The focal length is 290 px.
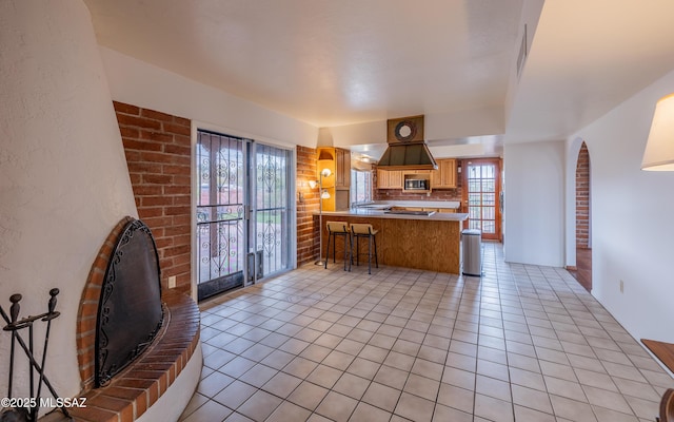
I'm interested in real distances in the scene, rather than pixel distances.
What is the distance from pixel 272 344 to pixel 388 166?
3.50 m

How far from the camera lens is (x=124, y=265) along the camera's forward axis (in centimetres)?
162

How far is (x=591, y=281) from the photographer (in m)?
3.89

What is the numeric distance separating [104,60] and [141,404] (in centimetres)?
272

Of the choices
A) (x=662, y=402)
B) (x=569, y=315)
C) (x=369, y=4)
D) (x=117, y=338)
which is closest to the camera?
(x=662, y=402)

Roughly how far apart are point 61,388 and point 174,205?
205cm

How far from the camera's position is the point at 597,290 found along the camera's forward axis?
11.3 ft

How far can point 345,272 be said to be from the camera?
473cm

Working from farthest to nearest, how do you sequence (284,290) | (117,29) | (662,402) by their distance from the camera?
(284,290) → (117,29) → (662,402)

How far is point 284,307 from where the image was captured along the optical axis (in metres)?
3.30

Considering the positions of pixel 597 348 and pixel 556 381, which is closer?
pixel 556 381

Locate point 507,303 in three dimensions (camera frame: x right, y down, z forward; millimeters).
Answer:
(1964, 1064, 3379)

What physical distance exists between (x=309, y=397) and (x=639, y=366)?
2.40m

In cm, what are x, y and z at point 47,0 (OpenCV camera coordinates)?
(-138, -101, 140)

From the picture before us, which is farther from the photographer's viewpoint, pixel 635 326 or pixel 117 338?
pixel 635 326

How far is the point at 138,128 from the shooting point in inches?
108

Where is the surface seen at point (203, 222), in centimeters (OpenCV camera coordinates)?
(-156, 13, 343)

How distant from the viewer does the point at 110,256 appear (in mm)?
1500

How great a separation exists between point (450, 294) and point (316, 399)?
7.95 ft

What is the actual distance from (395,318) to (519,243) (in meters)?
3.39

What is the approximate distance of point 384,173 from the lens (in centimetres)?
880

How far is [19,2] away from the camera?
123 centimetres

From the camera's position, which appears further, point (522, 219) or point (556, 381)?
point (522, 219)
